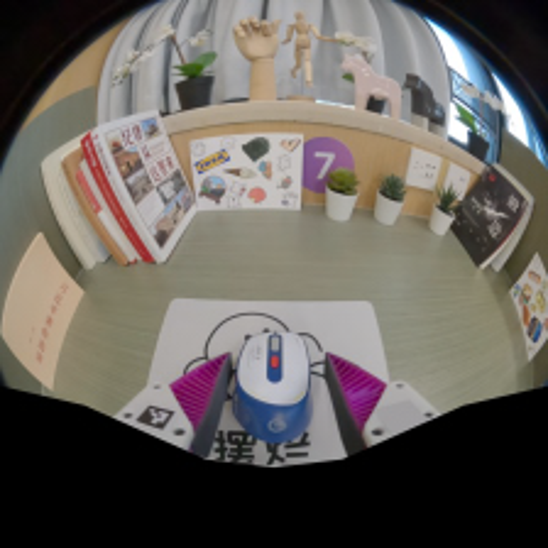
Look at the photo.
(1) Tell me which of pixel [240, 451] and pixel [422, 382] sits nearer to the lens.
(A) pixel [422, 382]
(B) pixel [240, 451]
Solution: (B) pixel [240, 451]
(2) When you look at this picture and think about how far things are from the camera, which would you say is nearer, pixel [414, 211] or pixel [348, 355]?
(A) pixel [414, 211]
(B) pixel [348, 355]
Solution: (B) pixel [348, 355]
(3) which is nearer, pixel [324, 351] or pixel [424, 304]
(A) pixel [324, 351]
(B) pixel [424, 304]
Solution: (A) pixel [324, 351]
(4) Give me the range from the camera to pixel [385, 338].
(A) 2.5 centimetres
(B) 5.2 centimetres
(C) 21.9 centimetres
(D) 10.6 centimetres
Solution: (C) 21.9 centimetres
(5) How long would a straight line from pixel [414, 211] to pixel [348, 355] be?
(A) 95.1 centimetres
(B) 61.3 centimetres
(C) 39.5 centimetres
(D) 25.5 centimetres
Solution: (C) 39.5 centimetres
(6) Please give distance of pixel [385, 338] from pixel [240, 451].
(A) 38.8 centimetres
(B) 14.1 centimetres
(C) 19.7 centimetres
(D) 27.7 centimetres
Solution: (C) 19.7 centimetres
